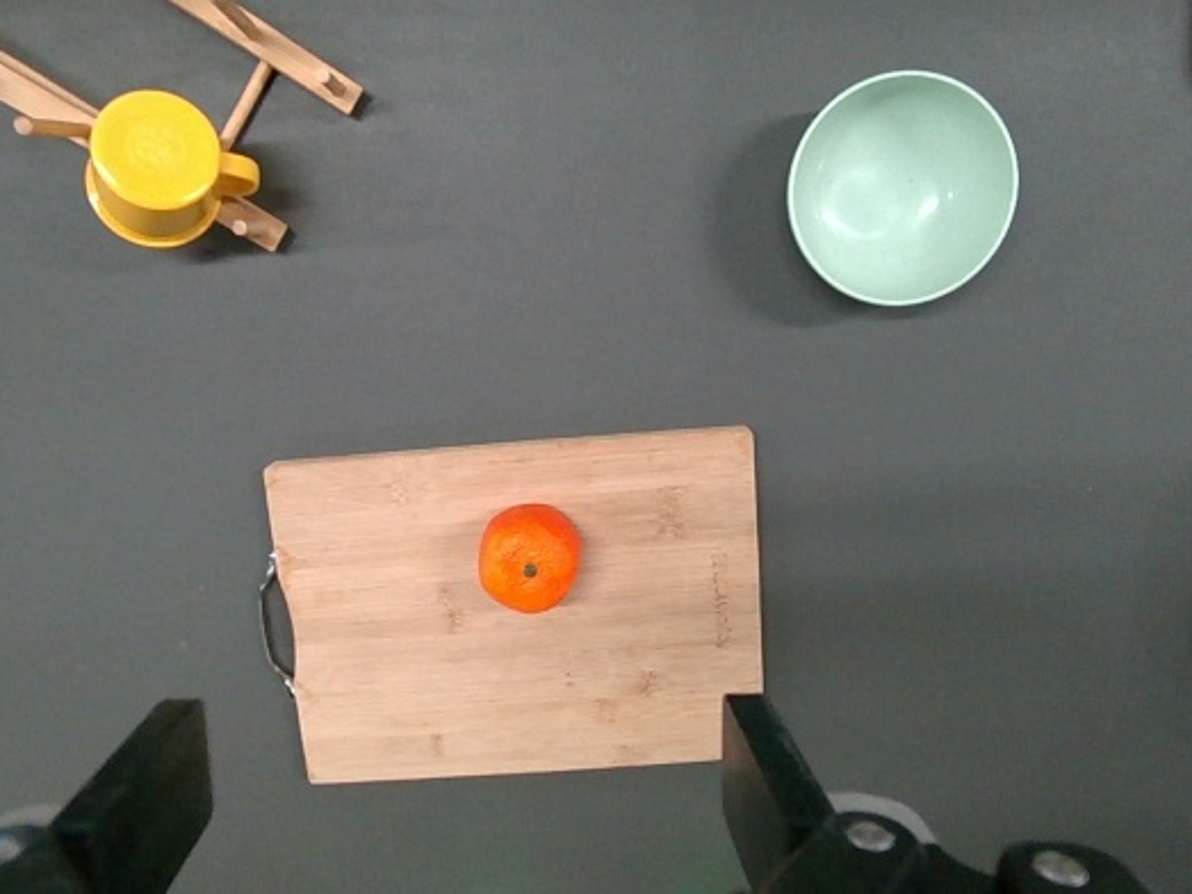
Would the orange at pixel column 532, row 555 go between two walls 4.3 cm apart? Return a boolean.
false
Tell me the distance from the viewpoint to the orange at pixel column 532, row 555. Tell me briefly.
The depth of the orange at pixel column 532, row 555 is 54.8 cm.
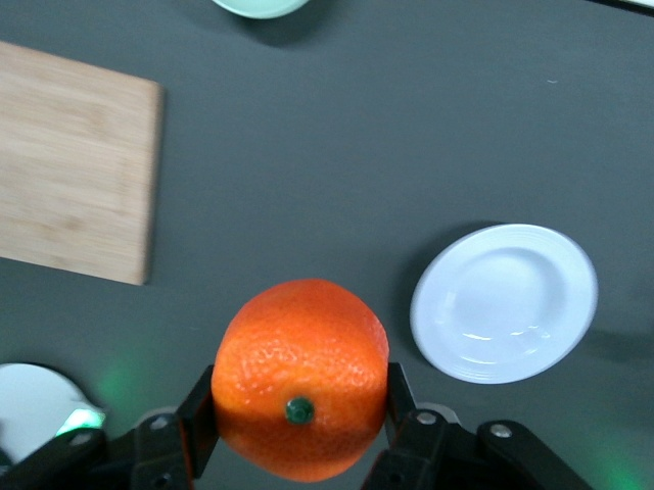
Would the plate at pixel column 504, row 302 go between two walls 50 cm apart? Return a boolean.
true
Tell me the distance from the viewpoint to the orange at pixel column 300, row 376. Tell me briefly.
The depth of the orange at pixel column 300, row 376 is 12.1 cm.
